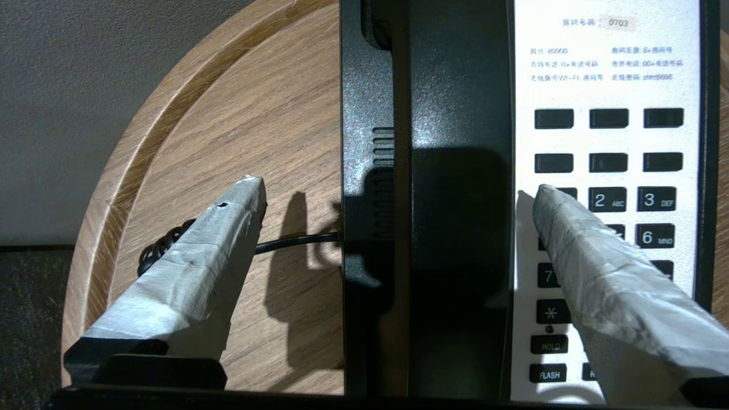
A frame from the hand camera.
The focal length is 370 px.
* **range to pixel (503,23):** 141 mm
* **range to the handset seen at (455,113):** 140 mm
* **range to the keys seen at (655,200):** 145 mm
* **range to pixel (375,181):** 142 mm
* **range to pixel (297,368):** 194 mm
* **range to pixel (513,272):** 147 mm
